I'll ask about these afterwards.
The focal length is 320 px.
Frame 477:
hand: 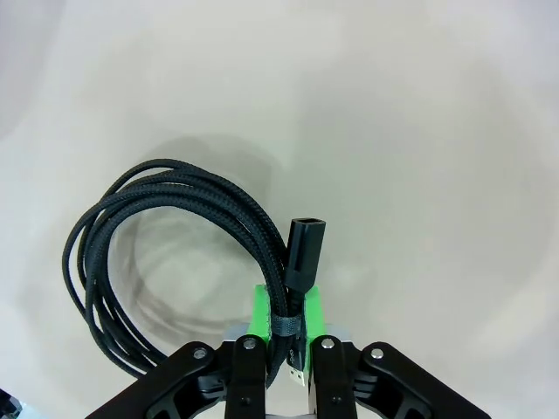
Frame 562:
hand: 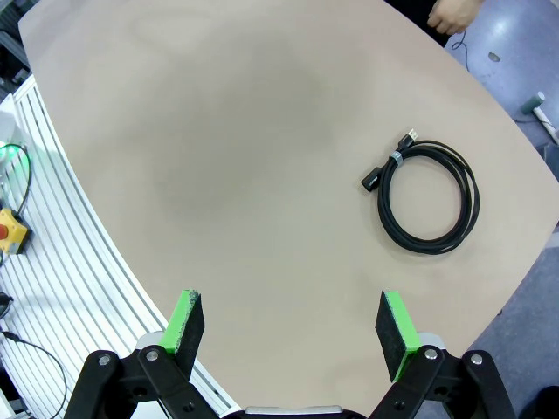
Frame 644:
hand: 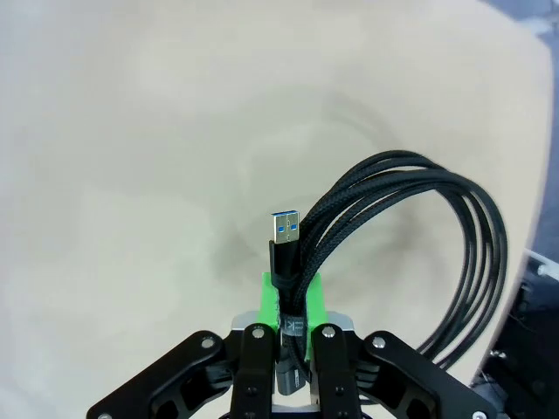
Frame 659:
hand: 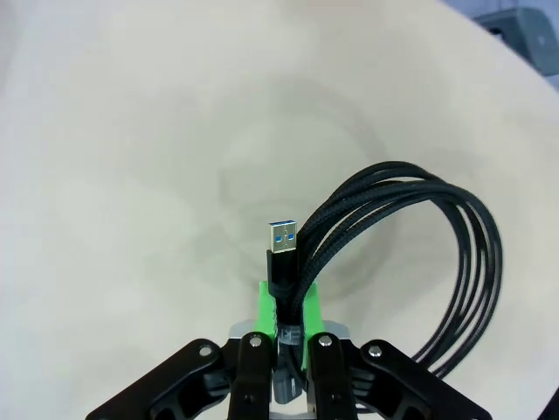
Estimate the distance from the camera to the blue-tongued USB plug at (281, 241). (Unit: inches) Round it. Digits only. 5
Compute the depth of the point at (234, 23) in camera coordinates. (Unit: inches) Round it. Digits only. 7
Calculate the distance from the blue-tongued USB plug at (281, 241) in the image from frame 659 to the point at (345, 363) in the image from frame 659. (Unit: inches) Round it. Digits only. 2
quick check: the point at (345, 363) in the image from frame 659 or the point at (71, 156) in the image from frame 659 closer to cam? point at (345, 363) in the image from frame 659
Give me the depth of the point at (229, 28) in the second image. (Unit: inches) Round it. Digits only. 18
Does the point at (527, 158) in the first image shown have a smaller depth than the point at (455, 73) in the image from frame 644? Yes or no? Yes
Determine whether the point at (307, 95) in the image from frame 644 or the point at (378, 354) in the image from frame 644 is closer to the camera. point at (378, 354) in the image from frame 644
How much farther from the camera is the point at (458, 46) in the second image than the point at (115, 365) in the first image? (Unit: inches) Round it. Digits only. 48
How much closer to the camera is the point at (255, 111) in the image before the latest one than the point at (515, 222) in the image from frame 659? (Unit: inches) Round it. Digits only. 2
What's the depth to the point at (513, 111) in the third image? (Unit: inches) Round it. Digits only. 8
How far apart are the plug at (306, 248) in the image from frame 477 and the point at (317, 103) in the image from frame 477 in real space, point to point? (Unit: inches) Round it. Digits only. 3
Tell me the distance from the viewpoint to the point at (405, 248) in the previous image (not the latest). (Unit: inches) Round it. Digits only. 9
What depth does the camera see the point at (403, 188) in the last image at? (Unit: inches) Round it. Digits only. 5
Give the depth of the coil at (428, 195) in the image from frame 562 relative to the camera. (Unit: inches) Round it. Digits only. 15
